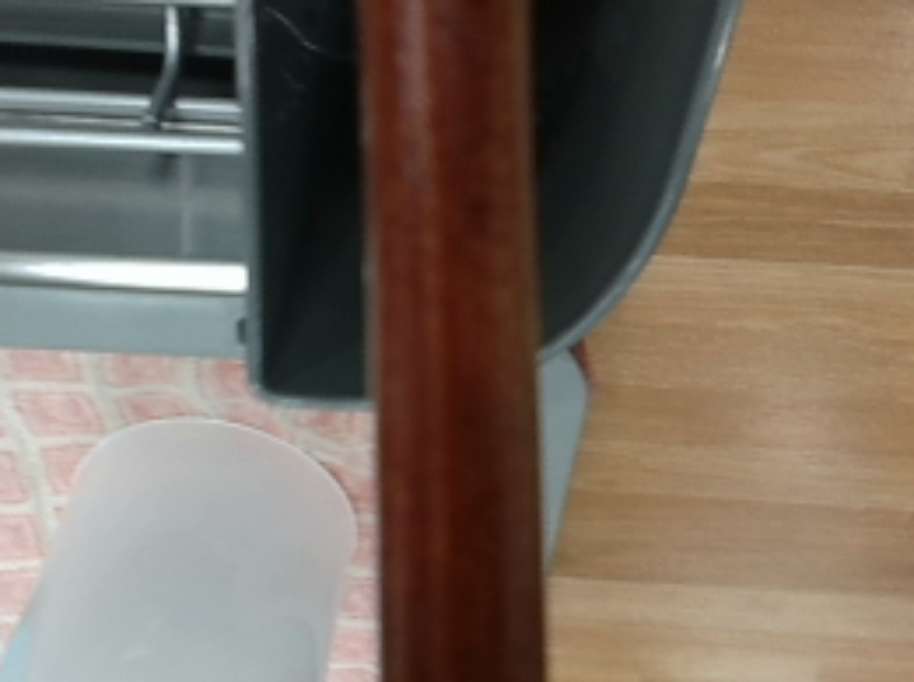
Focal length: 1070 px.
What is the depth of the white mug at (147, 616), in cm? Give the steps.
Real size ≈ 6.5 cm
Endpoints: (37, 587), (328, 666)
Size in pixels = √((328 − 37)² + (666 − 587)²) = 302 px
Depth = focal length × real size ÷ size in pixels = 1070 × 6.5 ÷ 302 = 23.0 cm
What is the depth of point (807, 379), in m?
0.358
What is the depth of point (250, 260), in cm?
14.4
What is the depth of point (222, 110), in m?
0.228
